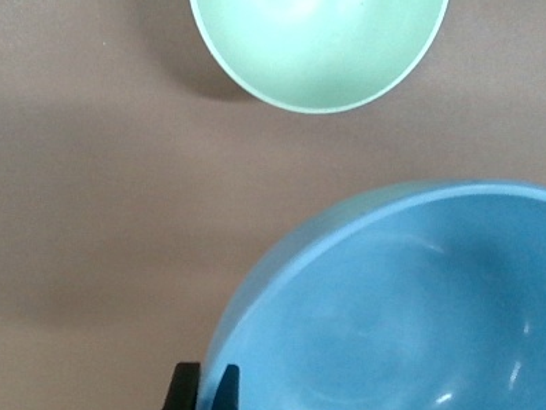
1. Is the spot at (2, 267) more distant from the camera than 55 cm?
No.
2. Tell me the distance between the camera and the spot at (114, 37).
29.6 cm, roughly.
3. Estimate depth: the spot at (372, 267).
It's 18.0 cm away.
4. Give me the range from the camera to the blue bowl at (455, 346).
Estimated at 19.1 cm.
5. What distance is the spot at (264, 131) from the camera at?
I'd say 33.3 cm.
